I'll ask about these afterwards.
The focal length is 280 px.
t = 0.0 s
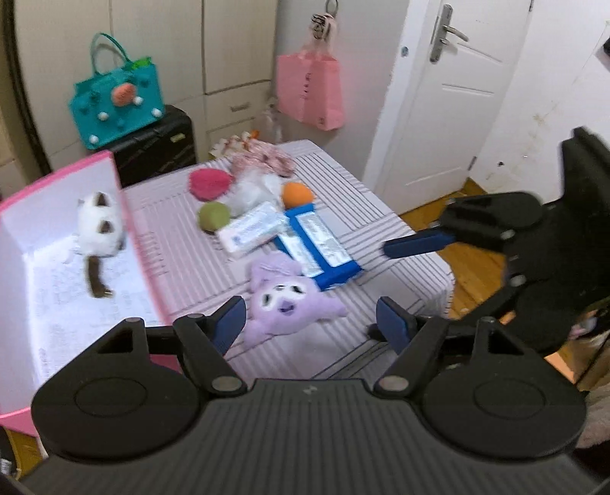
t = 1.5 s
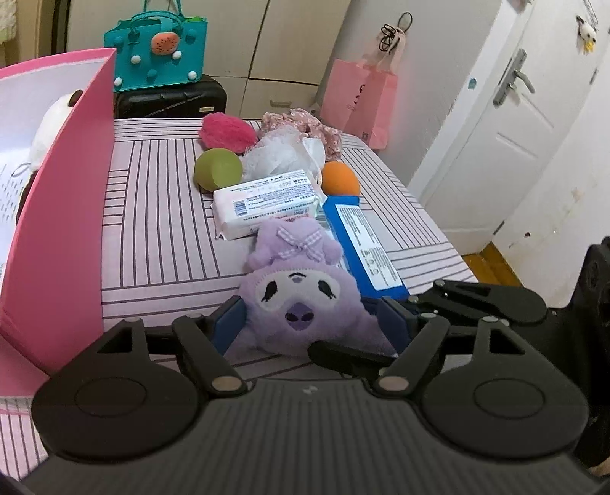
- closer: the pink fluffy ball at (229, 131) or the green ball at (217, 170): green ball
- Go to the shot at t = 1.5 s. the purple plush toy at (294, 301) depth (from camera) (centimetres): 14
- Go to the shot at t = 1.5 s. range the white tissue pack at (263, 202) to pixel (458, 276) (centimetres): 22
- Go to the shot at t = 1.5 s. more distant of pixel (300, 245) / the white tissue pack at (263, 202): white tissue pack at (263, 202)
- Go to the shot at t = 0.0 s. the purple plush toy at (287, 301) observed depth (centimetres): 28
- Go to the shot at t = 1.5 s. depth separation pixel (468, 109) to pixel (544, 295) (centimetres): 49
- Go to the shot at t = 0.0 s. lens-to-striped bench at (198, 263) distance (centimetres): 34
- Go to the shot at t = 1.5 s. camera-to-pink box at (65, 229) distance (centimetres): 10
